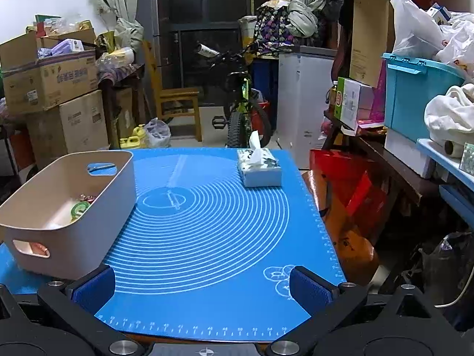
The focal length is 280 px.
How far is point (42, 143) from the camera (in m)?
1.18
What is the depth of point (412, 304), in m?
0.07
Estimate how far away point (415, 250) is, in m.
0.70
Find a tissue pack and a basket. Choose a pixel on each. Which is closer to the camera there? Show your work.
Tissue pack: pixel (266, 173), depth: about 65.0 cm
Basket: pixel (46, 243), depth: about 35.4 cm
Compare the depths: 35.4 < 65.0
Closer to the camera: basket
